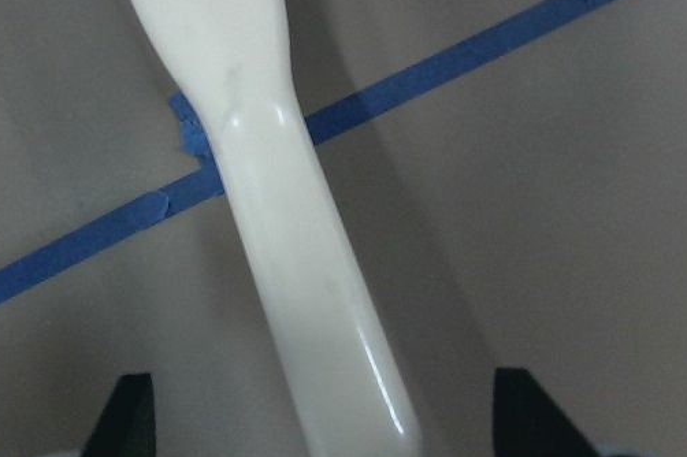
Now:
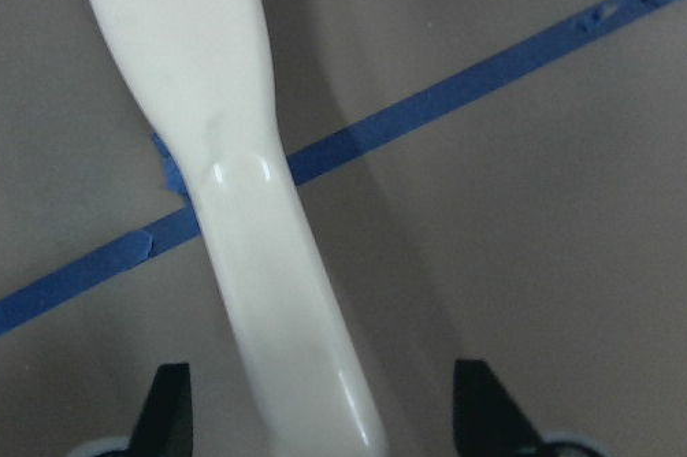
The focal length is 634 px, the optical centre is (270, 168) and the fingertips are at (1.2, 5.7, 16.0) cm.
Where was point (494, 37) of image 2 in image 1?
[497, 7]
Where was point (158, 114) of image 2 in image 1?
[178, 65]
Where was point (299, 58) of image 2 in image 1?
[310, 25]
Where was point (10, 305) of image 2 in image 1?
[31, 263]
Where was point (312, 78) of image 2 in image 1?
[323, 45]
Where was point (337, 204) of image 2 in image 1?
[349, 167]
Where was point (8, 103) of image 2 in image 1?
[31, 69]
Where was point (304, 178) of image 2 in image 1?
[317, 141]
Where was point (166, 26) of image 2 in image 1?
out of view
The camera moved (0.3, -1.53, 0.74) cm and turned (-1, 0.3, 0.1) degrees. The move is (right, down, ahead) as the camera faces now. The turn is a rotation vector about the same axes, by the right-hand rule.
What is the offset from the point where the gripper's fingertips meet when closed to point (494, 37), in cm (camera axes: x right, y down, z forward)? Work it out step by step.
Match in image 1: (497, 7)
Lens distortion: small
Corrected for the turn = (497, 7) rotated by (1, -0.3, -0.1) degrees = (494, -5)
Parallax in y = -5 − 37 = -42 px
Pixels from centre = -5 − 168 = -173 px
Depth = (focal length × move down − pixels from centre × move ahead) / parallax = (634 × (-1.53) − (-173) × 0.74) / (-42) = (-970.02 − (-128.02)) / (-42) = -842 / (-42) = 20.0 cm
Right of the camera = (x − centre x) × depth / focal length = (494 − 270) × 20.0 / 634 = 7.1 cm
Down from the camera = (y − centre y) × depth / focal length = (37 − 168) × 20.0 / 634 = -4.1 cm
Offset = (right, down, depth) − fingertips = (7.1, -4.1, 20.0) − (1.2, 5.7, 16.0) = (5.9, -9.8, 4.0) cm
Between the fingers? no
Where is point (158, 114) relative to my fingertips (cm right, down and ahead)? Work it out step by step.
Match in image 1: (178, 65)
Lens distortion: small
Corrected for the turn = (178, 65) rotated by (1, -0.3, -0.1) degrees = (174, 54)
Parallax in y = 54 − 114 = -60 px
Pixels from centre = 54 − 168 = -114 px
Depth = (focal length × move down − pixels from centre × move ahead) / parallax = (634 × (-1.53) − (-114) × 0.74) / (-60) = (-970.02 − (-84.36)) / (-60) = -885.66 / (-60) = 14.8 cm
Right of the camera = (x − centre x) × depth / focal length = (158 − 270) × 14.8 / 634 = -2.6 cm
Down from the camera = (y − centre y) × depth / focal length = (114 − 168) × 14.8 / 634 = -1.3 cm
Offset = (right, down, depth) − fingertips = (-2.6, -1.3, 14.8) − (1.2, 5.7, 16.0) = (-3.8, -7.0, -1.2) cm
Between the fingers? no
